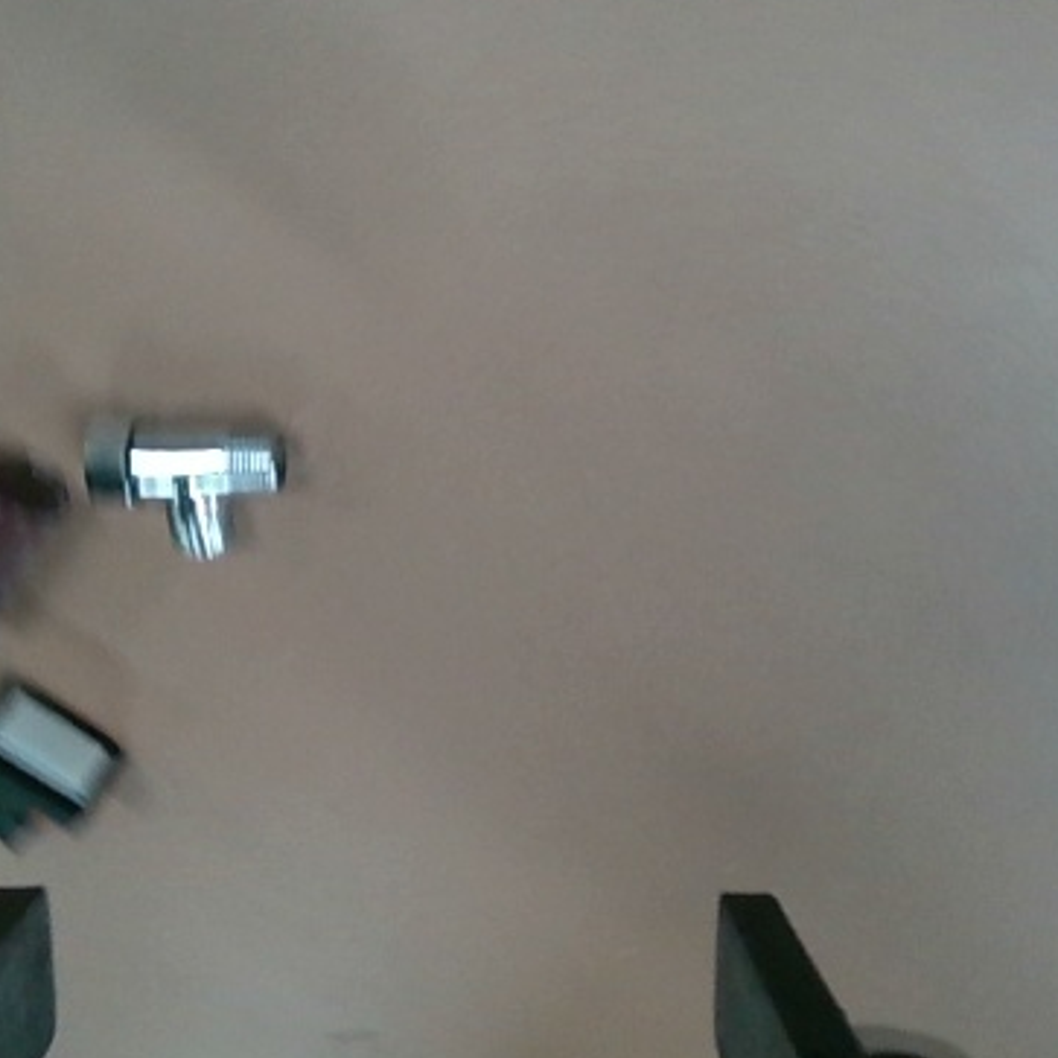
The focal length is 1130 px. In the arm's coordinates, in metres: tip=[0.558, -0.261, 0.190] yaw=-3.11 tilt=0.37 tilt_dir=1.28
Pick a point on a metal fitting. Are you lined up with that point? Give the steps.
Metal fitting: at (190, 470)
Where the gripper would land: (494, 463)
Gap right in the picture ≈ -0.087 m
Gap up in the picture ≈ 0.004 m
Picture right, in the arm's axes = (cos(yaw), sin(yaw)) = (cos(-3.11), sin(-3.11)) = (-1.000, -0.032)
Picture up, in the arm's axes = (-sin(yaw), cos(yaw)) = (0.032, -1.000)
Move = gap right × picture right + gap up × picture up = -0.087 × (-1.000, -0.032) + 0.004 × (0.032, -1.000) = (0.087, -0.001) m
New position = tip + move = (0.558, -0.261) + (0.087, -0.001) = (0.645, -0.262) m
Distance to move = √(0.087² + (-0.001)²) = 0.087 m
Lined up (within 0.02 m)? 0.087 ≥ 0.02, so no
